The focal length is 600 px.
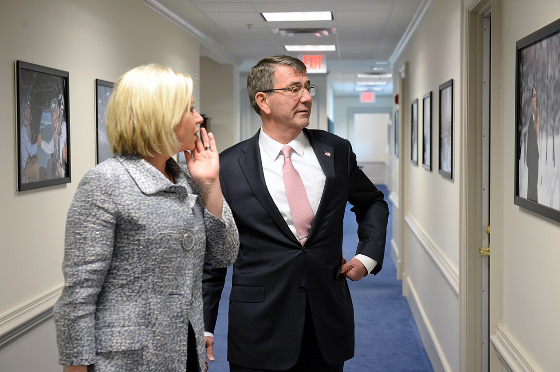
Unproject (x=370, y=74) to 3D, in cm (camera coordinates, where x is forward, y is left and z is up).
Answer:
(1349, -203, 251)

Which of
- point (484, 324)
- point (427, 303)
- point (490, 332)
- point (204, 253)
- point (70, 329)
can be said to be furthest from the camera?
point (427, 303)

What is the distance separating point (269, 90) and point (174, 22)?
434cm

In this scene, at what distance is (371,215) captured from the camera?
2.33 m

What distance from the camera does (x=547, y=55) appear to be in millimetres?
1896

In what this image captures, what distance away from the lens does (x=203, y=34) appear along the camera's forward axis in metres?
7.28

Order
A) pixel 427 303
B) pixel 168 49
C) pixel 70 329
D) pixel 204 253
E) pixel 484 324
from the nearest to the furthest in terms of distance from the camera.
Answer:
pixel 70 329, pixel 204 253, pixel 484 324, pixel 427 303, pixel 168 49

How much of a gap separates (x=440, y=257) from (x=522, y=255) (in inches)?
78.0

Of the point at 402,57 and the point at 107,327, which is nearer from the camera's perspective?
the point at 107,327

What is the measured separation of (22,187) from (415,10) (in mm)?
4032

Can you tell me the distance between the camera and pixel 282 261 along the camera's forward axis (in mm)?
2072

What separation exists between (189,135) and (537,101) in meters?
1.19

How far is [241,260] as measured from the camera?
213cm

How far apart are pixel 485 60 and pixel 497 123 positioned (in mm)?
732

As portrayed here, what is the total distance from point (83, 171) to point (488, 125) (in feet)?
8.51

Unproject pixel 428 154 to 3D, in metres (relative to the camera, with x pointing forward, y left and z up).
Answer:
(4.92, -1.21, 0.26)

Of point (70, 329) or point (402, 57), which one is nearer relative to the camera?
point (70, 329)

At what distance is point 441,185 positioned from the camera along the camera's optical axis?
4270 mm

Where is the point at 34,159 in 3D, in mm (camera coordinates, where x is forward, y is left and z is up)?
(3279, 1334, 147)

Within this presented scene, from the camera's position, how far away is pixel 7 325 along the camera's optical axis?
9.86 ft

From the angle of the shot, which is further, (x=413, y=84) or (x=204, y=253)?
(x=413, y=84)

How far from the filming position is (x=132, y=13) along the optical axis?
504cm

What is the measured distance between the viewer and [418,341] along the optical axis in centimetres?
501
